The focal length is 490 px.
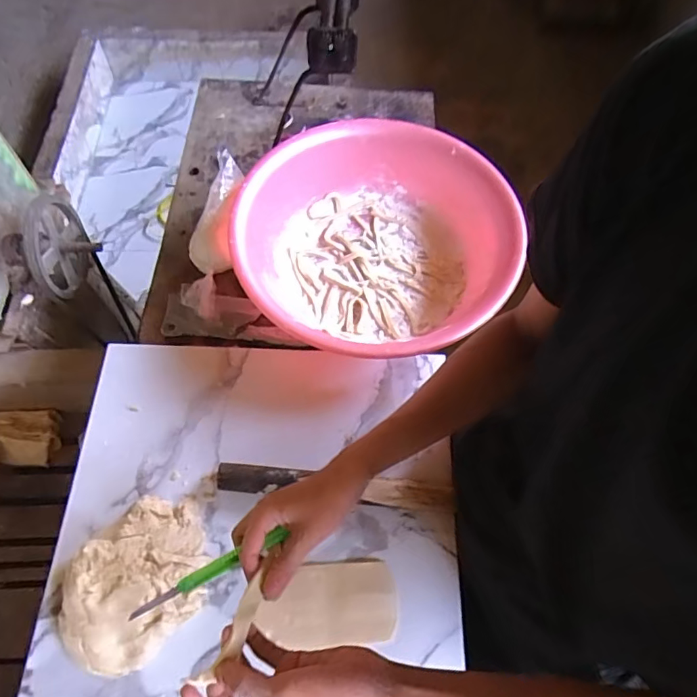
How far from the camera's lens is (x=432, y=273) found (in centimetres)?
79.4

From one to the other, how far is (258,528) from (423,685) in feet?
0.61

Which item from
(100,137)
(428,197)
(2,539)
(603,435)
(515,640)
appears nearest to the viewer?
(603,435)

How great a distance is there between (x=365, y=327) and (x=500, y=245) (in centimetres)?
23.6

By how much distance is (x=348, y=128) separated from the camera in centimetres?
80.7

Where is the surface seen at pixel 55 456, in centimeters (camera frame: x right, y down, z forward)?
(-61.6, 22.7, 102.8)

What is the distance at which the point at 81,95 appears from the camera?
1.99 meters

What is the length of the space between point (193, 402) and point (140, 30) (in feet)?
6.79

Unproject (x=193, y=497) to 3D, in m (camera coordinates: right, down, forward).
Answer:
(-0.199, 0.192, 0.626)

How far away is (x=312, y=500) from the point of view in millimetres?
449

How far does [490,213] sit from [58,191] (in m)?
0.92

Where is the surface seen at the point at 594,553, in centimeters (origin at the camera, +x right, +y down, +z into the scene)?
(15.7, 13.1, 31.2)

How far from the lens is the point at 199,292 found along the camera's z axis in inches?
29.65

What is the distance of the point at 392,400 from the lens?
0.69 meters

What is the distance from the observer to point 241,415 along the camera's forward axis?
26.87 inches

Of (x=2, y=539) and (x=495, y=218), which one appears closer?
(x=495, y=218)

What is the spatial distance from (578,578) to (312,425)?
1.335 feet

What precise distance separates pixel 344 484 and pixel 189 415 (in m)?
0.32

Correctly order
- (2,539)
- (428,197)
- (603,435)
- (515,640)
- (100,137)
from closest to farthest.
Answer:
(603,435) < (515,640) < (428,197) < (2,539) < (100,137)

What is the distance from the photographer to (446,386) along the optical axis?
0.47 m

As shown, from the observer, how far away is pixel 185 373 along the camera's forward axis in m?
0.71

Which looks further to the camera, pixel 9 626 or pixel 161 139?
pixel 161 139

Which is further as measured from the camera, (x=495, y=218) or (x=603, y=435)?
(x=495, y=218)
